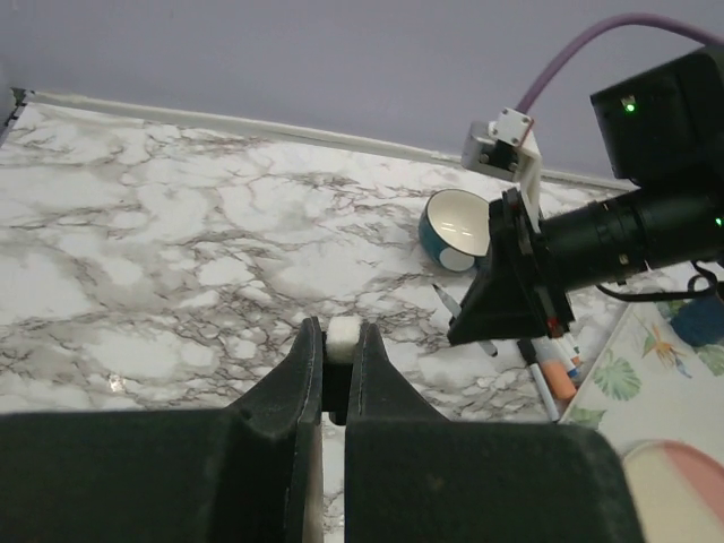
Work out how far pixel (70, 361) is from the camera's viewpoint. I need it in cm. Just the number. 39.3
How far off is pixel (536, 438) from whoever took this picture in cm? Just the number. 3.2
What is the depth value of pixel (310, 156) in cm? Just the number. 64.9
